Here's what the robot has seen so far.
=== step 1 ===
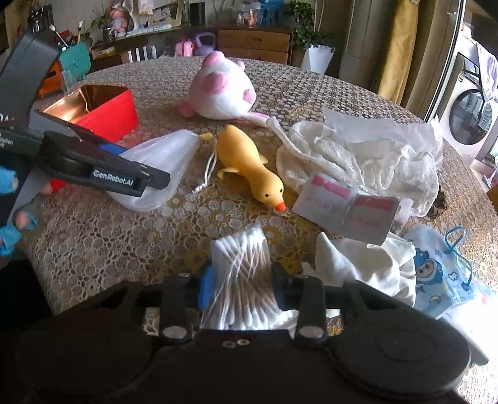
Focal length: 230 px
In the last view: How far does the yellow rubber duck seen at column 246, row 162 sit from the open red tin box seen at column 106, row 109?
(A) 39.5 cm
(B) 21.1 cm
B

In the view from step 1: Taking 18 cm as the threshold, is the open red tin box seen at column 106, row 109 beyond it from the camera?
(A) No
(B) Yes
B

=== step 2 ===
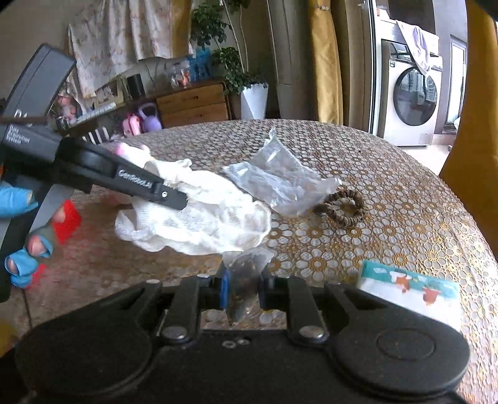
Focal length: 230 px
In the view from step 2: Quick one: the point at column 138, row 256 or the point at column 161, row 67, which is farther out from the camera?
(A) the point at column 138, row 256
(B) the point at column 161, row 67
B

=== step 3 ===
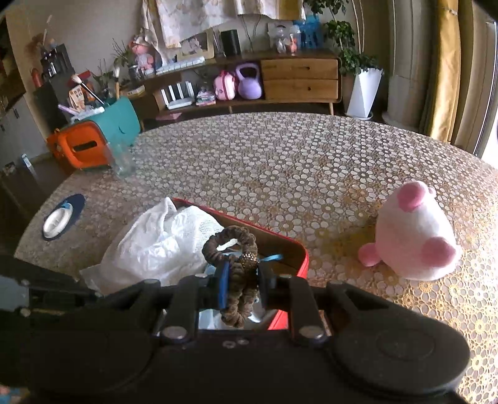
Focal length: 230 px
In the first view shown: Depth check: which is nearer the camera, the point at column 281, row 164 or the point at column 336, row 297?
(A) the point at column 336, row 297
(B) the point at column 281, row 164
A

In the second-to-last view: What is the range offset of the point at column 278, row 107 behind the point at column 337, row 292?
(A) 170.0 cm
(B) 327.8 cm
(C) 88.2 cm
A

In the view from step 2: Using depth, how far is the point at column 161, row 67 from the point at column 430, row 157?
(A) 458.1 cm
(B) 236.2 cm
B

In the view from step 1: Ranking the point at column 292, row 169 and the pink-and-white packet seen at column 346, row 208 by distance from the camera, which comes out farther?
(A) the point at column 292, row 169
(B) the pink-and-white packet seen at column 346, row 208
A

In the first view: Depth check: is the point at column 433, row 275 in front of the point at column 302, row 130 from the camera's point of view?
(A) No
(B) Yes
B

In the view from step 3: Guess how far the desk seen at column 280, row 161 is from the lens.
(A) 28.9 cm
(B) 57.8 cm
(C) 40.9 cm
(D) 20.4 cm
C

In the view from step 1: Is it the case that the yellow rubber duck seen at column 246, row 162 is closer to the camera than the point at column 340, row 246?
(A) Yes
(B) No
B

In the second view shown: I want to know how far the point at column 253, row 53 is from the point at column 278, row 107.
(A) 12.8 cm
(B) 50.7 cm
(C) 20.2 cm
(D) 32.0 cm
B

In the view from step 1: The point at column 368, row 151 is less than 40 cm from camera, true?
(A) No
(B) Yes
B

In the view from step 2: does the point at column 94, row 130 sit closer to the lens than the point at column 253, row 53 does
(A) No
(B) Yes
A

